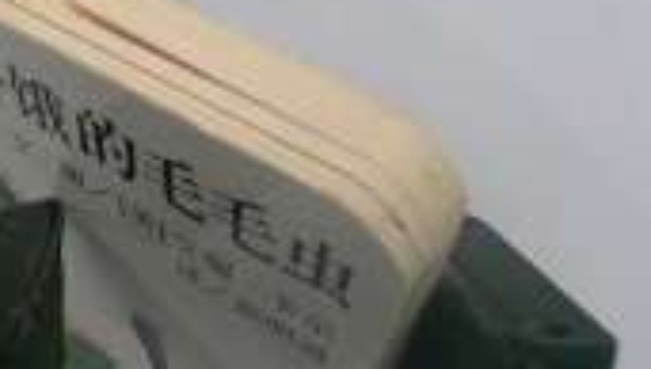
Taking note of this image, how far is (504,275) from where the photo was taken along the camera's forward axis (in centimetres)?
8.7

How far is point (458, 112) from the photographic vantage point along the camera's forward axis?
0.254 metres

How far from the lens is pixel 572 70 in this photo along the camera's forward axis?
0.269 metres

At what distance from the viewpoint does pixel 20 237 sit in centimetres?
8.3

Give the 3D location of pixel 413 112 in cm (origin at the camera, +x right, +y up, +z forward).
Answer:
(2.4, 2.1, 25.2)

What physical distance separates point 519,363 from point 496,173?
168mm

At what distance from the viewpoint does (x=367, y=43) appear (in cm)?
26.9

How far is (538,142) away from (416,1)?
0.215ft

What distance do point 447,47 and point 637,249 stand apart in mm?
83

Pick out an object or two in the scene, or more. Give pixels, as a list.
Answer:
- book (108, 119)

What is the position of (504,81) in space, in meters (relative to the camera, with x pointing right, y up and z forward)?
(0.051, 0.030, 0.263)

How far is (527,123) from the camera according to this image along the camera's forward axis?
0.253 metres

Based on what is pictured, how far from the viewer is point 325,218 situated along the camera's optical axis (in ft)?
0.234

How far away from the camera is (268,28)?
0.884ft
